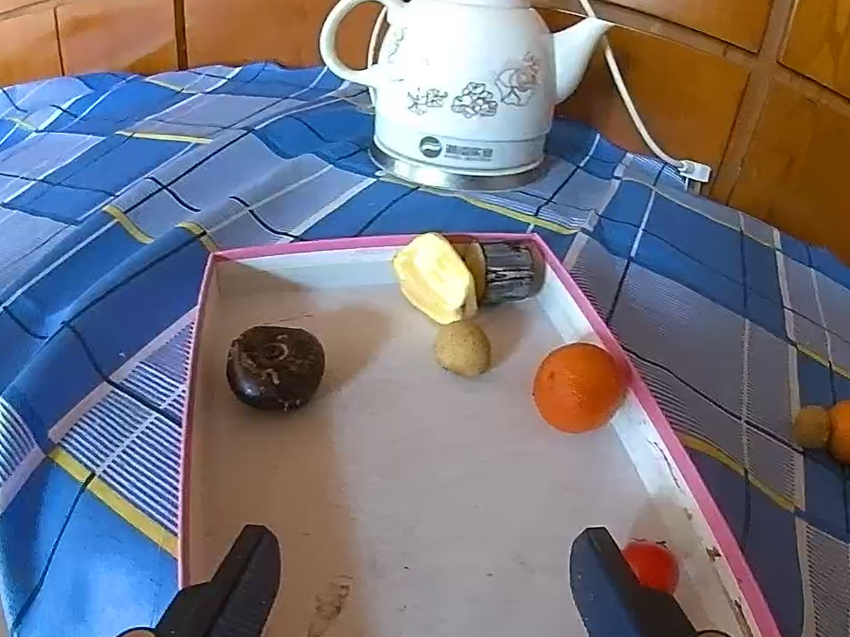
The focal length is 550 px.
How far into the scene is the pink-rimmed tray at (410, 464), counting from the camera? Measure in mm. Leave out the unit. 223
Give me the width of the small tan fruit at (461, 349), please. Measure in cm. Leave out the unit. 2.6
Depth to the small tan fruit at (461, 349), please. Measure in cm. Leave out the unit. 24.9
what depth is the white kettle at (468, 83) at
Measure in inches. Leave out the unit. 13.8
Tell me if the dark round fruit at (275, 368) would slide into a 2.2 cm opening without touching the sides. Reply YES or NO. NO
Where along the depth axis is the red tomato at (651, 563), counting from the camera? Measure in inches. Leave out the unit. 6.9
